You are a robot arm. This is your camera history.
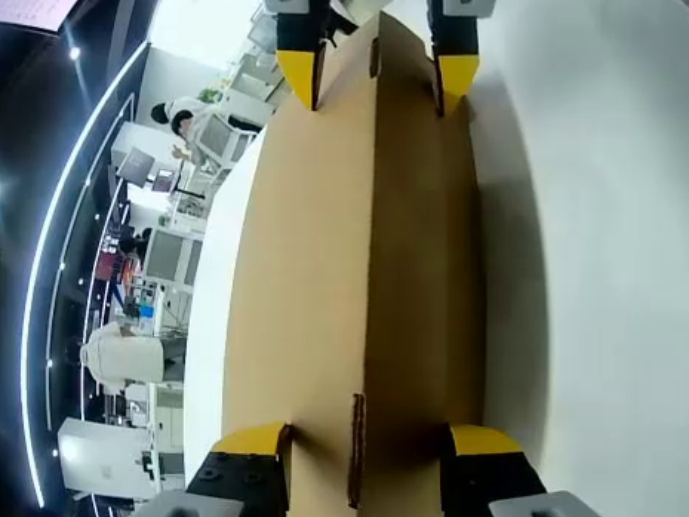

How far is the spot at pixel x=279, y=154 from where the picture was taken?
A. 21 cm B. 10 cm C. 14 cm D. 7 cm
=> A
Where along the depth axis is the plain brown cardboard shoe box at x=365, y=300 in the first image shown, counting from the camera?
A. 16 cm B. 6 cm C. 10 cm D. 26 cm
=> C
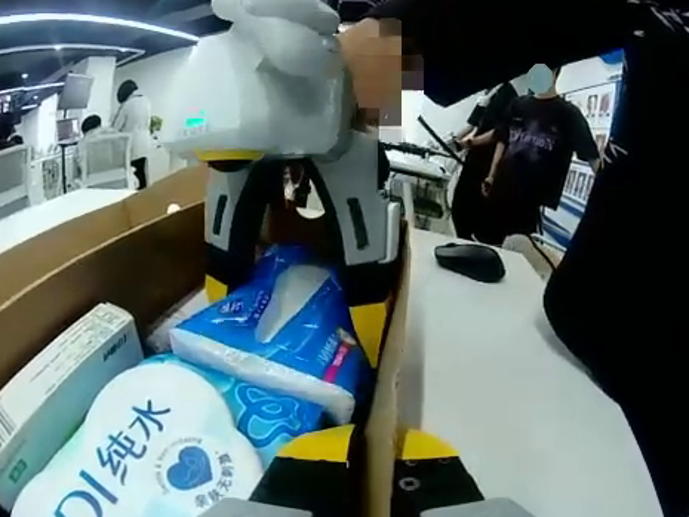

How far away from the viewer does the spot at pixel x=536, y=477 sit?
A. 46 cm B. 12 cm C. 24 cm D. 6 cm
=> B
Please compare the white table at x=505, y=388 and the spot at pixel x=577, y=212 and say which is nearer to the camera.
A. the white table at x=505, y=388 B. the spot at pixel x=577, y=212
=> A
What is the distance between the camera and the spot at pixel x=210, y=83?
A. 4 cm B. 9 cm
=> B
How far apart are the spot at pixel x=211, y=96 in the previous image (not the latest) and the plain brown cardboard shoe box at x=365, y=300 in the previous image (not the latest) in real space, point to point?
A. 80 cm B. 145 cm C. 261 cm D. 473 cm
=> D
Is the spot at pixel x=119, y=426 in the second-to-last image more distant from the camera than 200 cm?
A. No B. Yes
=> B
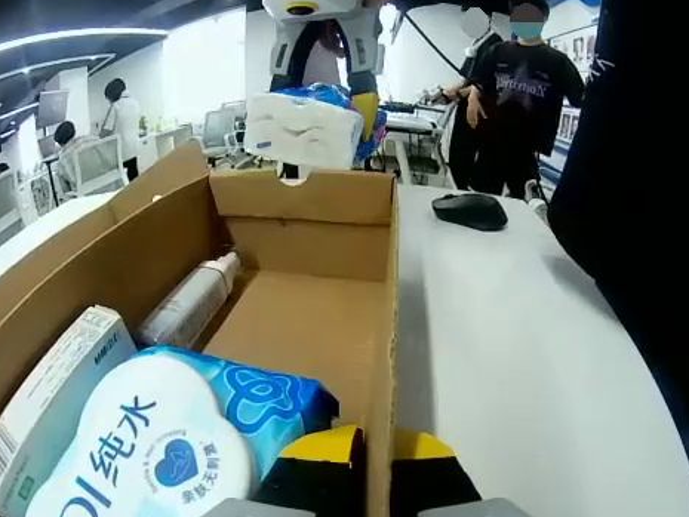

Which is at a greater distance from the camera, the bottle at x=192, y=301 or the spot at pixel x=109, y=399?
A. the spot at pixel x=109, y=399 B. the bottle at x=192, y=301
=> B
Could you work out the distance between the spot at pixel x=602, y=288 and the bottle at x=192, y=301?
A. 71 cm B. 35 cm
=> B
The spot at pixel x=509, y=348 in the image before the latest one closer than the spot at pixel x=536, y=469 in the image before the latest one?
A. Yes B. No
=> B
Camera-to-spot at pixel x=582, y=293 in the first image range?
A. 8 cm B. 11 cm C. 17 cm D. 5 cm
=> B
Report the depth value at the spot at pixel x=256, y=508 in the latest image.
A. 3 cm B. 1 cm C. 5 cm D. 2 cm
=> C
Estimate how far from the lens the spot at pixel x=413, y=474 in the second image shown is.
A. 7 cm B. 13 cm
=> A
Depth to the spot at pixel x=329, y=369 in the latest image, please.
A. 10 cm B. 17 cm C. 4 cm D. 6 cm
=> B
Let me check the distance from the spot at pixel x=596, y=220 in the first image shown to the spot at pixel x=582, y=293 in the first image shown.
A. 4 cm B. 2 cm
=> A
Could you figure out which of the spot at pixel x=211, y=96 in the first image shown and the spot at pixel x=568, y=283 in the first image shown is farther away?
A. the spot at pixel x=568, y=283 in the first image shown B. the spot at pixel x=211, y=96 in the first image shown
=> B
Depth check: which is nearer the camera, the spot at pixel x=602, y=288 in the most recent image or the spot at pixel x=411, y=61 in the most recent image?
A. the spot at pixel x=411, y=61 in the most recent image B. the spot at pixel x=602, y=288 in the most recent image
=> B
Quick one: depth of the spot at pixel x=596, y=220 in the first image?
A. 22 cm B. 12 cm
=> B
